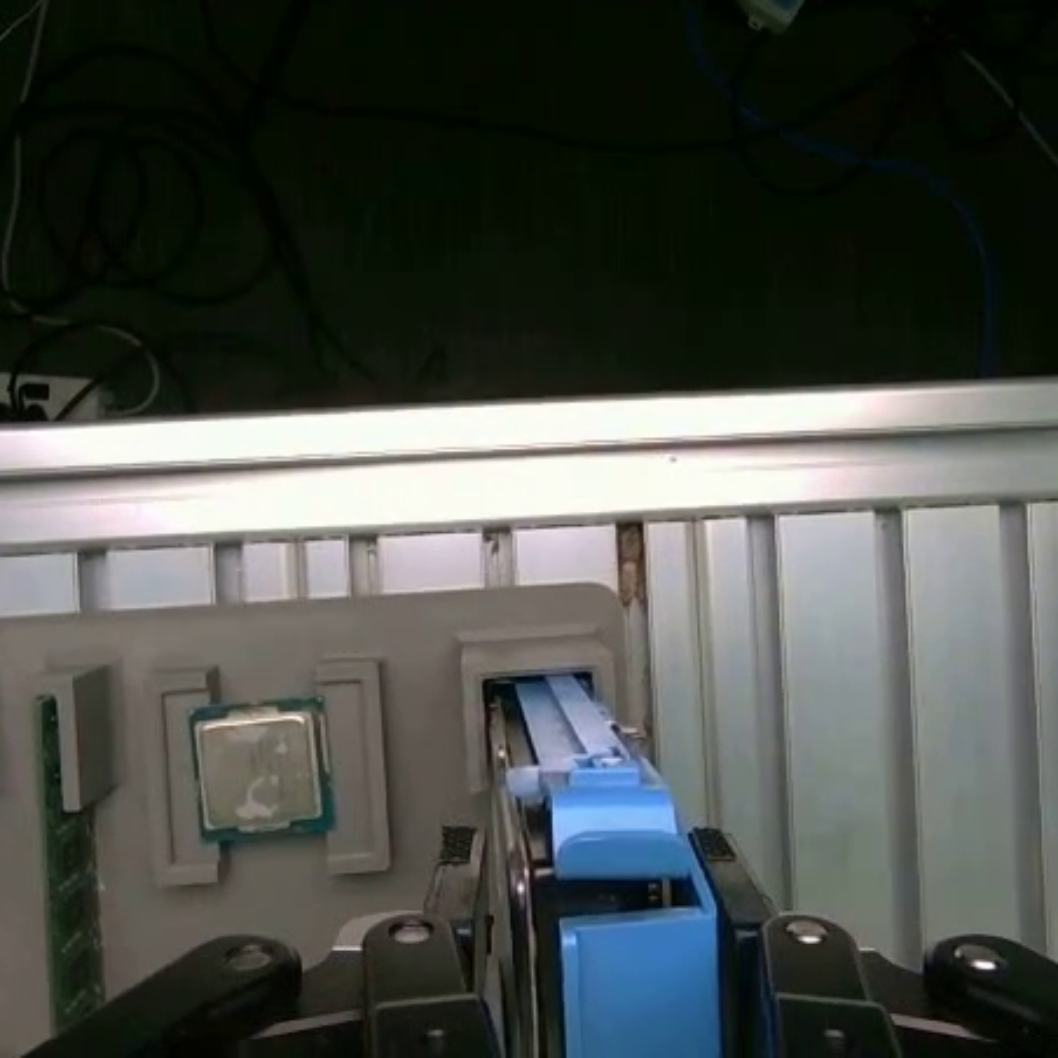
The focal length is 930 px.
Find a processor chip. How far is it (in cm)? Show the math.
Location: (263, 771)
Opposite edges: (196, 777), (328, 764)
Apparent size = sqrt((328 - 196)**2 + (777 - 764)**2) = 133 px
Real size ~ 3.6 cm
Distance = focal length * real size / apparent size = 930 * 3.6 / 133 = 25.2 cm
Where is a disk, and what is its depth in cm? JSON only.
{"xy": [584, 775], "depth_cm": 14.2}
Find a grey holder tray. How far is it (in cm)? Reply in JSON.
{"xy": [113, 651], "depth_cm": 26.1}
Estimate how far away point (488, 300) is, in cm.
109.7
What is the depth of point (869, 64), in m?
1.118
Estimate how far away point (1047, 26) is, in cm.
112.9
